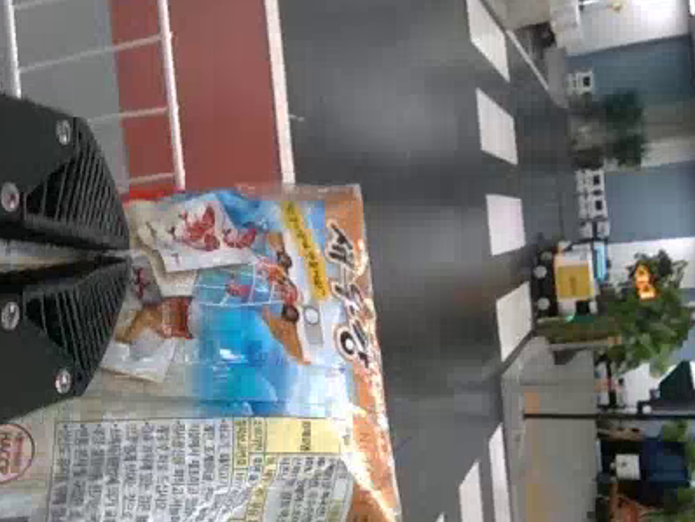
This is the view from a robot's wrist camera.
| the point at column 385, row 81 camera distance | 367.7 cm |
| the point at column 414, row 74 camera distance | 410.5 cm |
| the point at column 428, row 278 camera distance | 408.8 cm |
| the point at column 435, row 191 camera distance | 429.2 cm |
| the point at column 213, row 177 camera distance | 226.6 cm |
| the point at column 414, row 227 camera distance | 393.8 cm |
